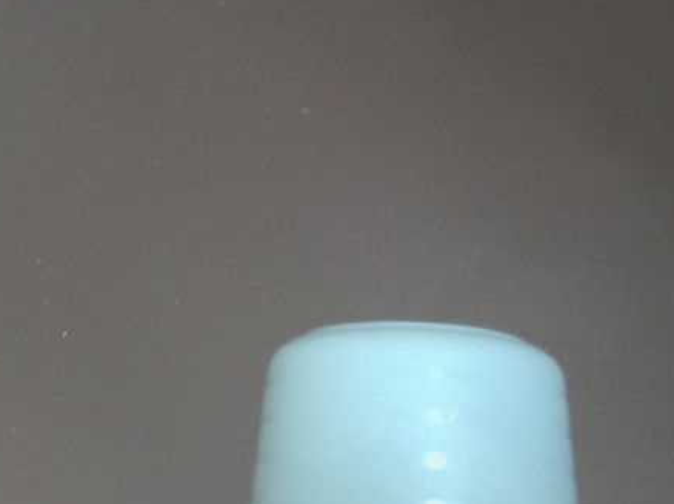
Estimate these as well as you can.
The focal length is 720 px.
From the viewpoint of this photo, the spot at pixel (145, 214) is 0.268 m away.
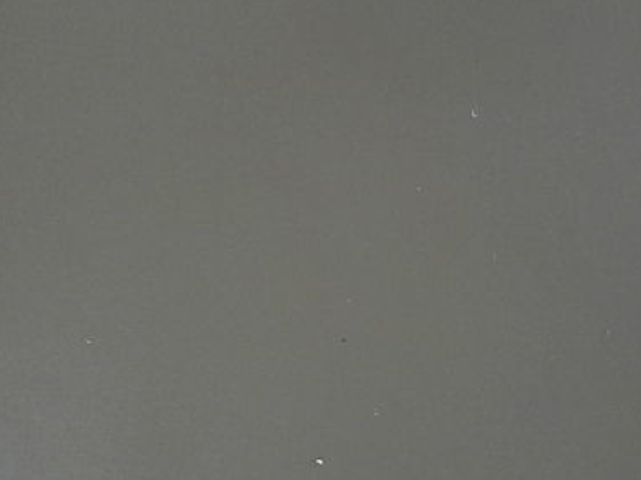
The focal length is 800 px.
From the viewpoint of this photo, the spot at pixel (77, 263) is 0.383 m away.
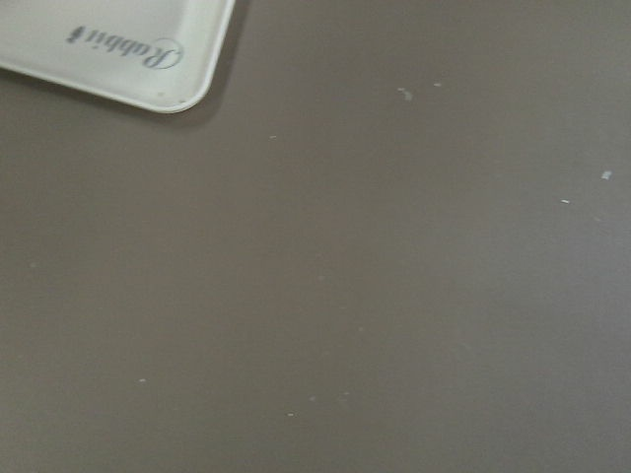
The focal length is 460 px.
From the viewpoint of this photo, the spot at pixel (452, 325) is 0.345 m away.
